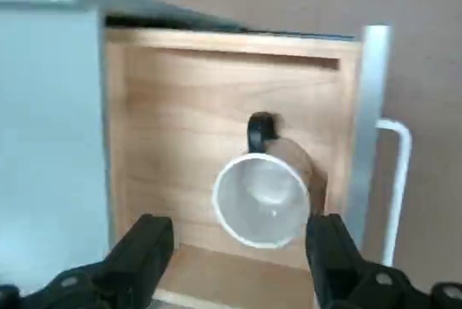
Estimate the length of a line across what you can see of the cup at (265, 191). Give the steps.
Physical size ≈ 11.6 cm
Edges: (239, 240), (293, 142)
Size in the image = √((293 − 239)² + (240 − 142)²) = 112 px
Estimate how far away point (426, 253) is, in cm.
54.6
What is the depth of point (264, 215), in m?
0.363
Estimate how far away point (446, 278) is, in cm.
54.6
